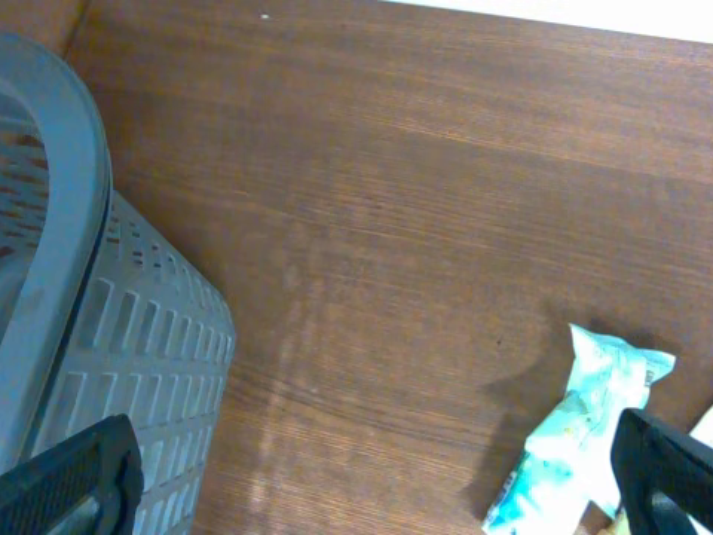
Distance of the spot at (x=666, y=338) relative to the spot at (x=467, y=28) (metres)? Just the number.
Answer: 0.349
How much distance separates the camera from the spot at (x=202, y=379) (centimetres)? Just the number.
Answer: 34.8
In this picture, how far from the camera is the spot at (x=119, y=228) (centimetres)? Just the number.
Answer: 21.2
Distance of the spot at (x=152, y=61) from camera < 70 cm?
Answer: Yes.
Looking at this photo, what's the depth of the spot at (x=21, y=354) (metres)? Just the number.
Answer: 0.151
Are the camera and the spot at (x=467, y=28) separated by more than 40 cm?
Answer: Yes.
